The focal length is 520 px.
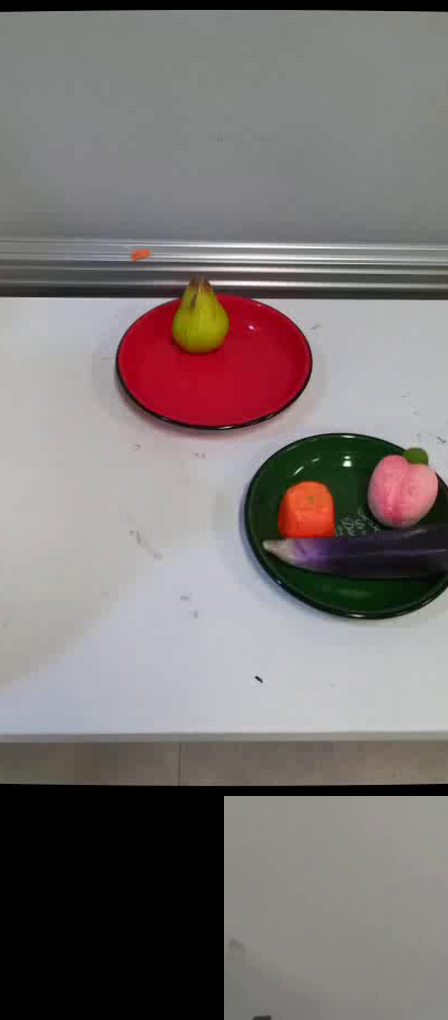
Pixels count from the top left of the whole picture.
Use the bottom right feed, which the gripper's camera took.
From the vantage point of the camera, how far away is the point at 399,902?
0.43 metres

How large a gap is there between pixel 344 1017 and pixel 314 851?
141 millimetres

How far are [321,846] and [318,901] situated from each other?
0.148 ft

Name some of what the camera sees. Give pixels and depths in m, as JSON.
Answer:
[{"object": "small dark scuff", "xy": [236, 946], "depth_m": 0.430}]

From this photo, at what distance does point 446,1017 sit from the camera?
1.400 ft

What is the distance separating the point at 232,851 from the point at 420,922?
0.544 ft

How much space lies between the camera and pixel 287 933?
430mm

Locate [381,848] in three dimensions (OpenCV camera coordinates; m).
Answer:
(0.037, -0.048, 0.431)

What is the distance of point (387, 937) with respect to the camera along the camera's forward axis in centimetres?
42.9

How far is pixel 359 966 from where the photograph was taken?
42.9cm

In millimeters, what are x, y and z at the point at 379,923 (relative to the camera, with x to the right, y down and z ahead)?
(35, 13, 430)

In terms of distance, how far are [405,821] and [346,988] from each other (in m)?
0.14

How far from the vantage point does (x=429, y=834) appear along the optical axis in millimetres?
430

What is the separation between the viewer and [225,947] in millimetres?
430

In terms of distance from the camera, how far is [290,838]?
432 millimetres
